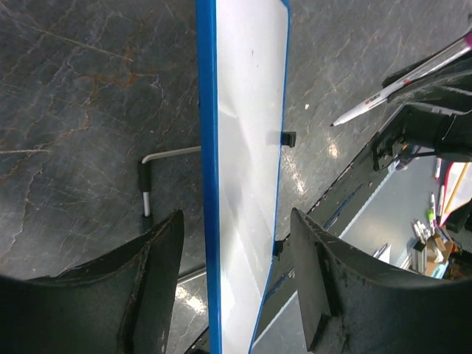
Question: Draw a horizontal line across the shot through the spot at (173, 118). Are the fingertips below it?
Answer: yep

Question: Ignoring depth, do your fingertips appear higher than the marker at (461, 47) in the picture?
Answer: nope

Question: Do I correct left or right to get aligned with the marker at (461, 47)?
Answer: right

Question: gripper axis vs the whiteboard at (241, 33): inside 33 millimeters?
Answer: nope

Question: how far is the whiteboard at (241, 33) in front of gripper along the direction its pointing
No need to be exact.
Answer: about 46 millimeters

